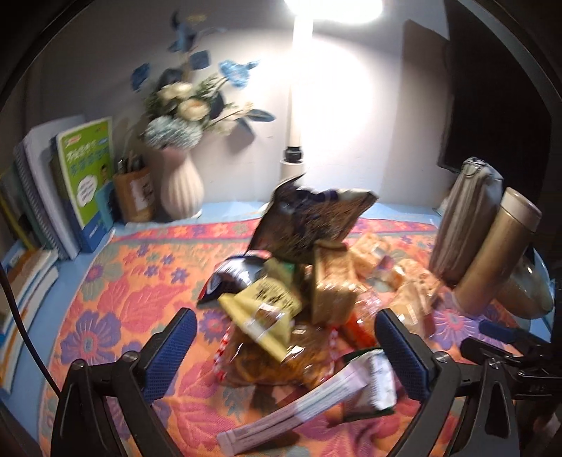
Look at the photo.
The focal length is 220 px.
How far is the yellow packet at (261, 309) from the floral cloth at (116, 316)?
A) 0.21 metres B) 0.10 metres C) 0.14 metres
A

What's the depth to point (129, 144)?
A) 0.24 metres B) 0.38 metres C) 0.10 metres D) 0.16 metres
B

Which has the lower depth value, the yellow packet at (261, 309) or point (304, 249)?
A) point (304, 249) B) the yellow packet at (261, 309)
B

Please verify whether the lens is less than 0.1 metres from the floral cloth at (116, 316).
A) No B) Yes
A

Range to point (337, 245)?
A) 0.67 metres B) 0.39 metres C) 0.22 metres D) 1.17 metres
C

Which is nearest the camera out of point (291, 182) and point (333, 238)?
A) point (333, 238) B) point (291, 182)
B

What's the distance from my viewpoint to point (197, 250)?
A) 0.17 metres B) 0.34 metres
B

